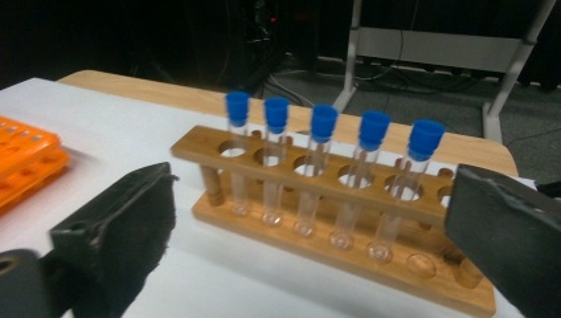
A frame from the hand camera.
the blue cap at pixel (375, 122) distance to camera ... 16 cm.
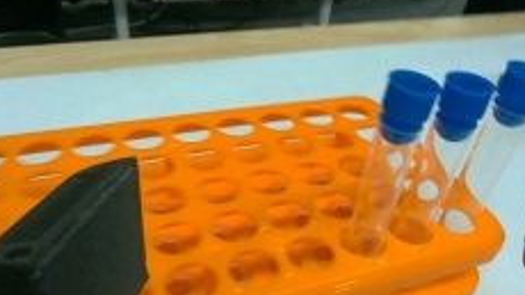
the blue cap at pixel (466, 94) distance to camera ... 16 cm.
